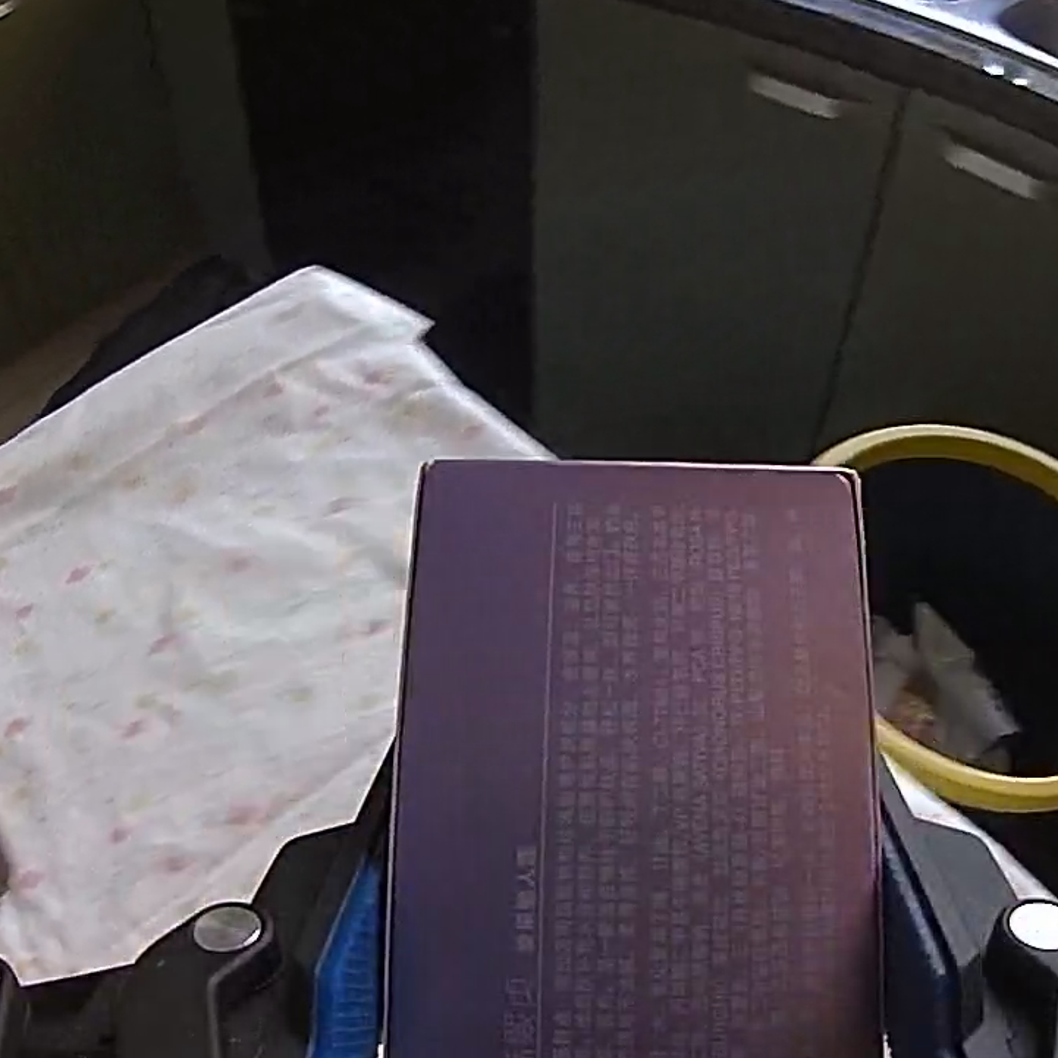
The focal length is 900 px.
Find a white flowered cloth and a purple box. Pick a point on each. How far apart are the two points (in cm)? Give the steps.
White flowered cloth: pixel (151, 605), depth: about 33.3 cm
Purple box: pixel (631, 797), depth: about 9.0 cm
Difference across the image: about 19.2 cm
Depth difference = 33.3 - 9.0 = 24.3 cm
Straight-line distance = sqrt(difference across the image^2 + depth difference^2) = sqrt(19.2^2 + 24.3^2) = 31.0 cm
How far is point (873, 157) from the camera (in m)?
0.702
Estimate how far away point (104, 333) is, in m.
1.496
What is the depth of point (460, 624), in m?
0.096
